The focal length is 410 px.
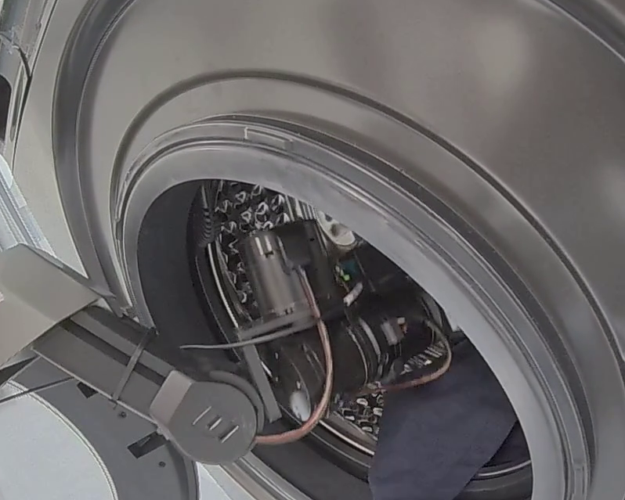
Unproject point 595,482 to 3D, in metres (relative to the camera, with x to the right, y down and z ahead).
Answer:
(0.107, 0.085, 0.115)

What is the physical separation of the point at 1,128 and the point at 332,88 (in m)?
0.36

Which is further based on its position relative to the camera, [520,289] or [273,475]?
[273,475]

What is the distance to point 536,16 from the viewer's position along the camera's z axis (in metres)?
0.07

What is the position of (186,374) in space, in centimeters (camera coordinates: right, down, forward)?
(-7.4, 7.0, 22.5)

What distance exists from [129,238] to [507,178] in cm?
22.5

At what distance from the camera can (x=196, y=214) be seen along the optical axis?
292mm

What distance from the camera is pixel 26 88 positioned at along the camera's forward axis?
0.782ft

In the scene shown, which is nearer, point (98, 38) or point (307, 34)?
point (307, 34)

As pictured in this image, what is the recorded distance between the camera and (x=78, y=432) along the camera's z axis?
0.33 meters

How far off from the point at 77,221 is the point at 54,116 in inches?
3.86

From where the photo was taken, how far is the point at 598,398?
0.10 metres

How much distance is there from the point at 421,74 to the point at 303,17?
4.0cm

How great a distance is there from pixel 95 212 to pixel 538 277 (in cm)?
28.9

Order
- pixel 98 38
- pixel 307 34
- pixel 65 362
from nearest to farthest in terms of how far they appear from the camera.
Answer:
pixel 307 34
pixel 98 38
pixel 65 362

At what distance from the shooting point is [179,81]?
0.16 meters

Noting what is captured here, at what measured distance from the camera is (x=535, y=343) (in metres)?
0.11

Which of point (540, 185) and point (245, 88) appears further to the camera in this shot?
point (245, 88)

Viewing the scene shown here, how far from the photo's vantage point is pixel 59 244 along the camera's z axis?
0.36 metres

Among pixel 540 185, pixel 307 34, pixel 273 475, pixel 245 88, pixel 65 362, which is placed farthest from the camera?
pixel 273 475

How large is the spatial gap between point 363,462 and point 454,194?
0.31 m

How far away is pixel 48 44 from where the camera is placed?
193mm

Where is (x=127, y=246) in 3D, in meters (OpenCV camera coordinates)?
(-0.121, -0.005, 0.258)
